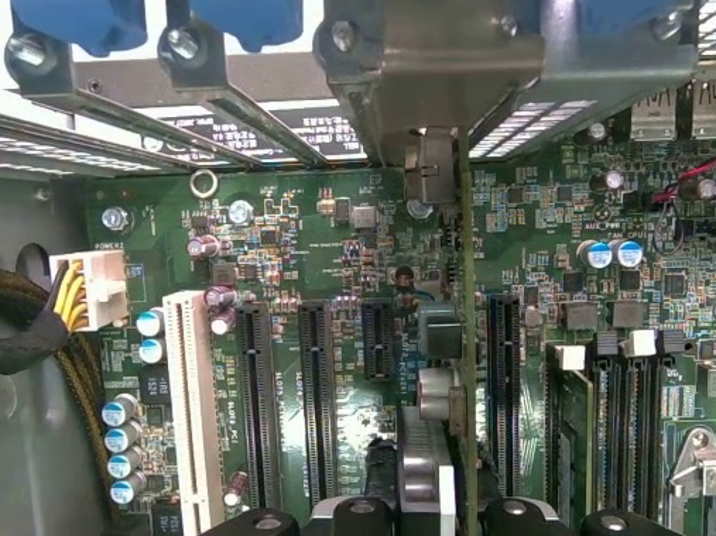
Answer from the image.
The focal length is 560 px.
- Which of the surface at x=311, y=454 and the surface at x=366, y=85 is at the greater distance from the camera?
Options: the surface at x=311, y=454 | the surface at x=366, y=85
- the surface at x=311, y=454
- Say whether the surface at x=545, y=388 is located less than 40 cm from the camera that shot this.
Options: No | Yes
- Yes
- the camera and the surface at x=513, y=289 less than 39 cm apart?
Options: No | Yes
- Yes
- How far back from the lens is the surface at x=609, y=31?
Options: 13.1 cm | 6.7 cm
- 6.7 cm
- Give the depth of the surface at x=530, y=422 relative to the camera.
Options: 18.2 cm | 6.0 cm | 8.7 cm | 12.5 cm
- 18.2 cm
